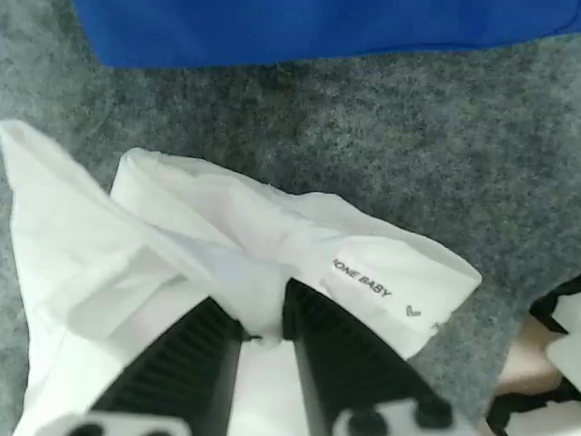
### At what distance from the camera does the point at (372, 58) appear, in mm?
147

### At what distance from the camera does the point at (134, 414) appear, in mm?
78

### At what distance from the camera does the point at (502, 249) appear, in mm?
162

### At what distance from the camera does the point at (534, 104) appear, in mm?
148

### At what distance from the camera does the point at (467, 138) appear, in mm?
152

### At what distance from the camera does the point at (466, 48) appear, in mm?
122

